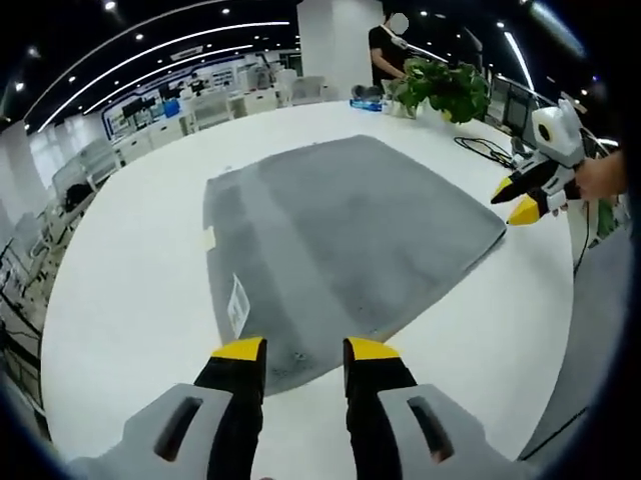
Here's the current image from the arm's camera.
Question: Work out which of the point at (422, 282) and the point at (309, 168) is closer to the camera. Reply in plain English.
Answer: The point at (422, 282) is the nearer one.

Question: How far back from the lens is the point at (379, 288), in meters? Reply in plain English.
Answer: I'd estimate 0.180 meters.

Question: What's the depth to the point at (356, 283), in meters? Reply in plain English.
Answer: I'd estimate 0.185 meters.

